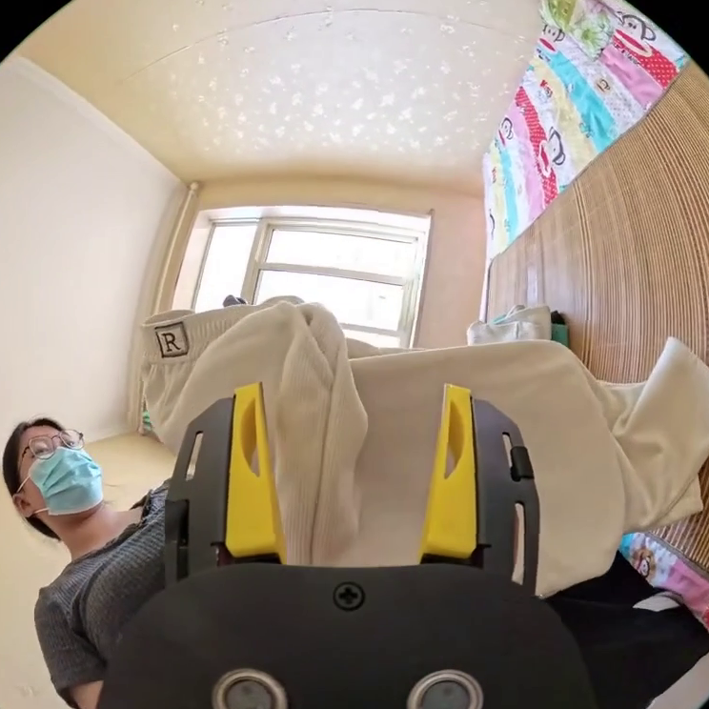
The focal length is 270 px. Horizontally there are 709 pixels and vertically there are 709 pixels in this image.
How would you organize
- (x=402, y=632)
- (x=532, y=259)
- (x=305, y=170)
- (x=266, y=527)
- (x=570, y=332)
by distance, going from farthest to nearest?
(x=305, y=170) > (x=532, y=259) > (x=570, y=332) > (x=266, y=527) > (x=402, y=632)

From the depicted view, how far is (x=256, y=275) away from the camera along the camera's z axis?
2072 millimetres

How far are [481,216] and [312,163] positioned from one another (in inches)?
49.14

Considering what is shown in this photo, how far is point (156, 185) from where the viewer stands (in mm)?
1720

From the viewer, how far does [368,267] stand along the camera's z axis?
75.89 inches

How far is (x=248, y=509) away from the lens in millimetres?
61

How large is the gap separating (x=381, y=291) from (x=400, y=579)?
6.326ft

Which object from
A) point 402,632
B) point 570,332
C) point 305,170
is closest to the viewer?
point 402,632

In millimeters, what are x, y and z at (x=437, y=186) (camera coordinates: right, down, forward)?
(583, -1190, 1659)

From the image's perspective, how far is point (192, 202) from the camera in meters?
2.03

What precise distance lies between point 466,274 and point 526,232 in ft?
2.66

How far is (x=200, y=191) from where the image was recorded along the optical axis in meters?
2.05

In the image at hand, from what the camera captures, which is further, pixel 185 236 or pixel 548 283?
pixel 185 236

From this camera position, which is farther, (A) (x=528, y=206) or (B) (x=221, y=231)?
(B) (x=221, y=231)

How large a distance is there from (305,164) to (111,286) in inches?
68.84

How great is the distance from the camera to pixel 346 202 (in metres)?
1.80

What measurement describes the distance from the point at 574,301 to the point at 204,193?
9.152 feet

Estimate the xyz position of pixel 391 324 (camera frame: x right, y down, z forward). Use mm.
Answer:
(256, -211, 1870)

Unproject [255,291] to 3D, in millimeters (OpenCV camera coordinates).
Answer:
(-789, -527, 2070)

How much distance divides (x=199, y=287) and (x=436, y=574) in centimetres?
268.7

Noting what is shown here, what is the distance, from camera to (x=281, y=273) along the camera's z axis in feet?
6.71

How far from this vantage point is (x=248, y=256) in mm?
2145
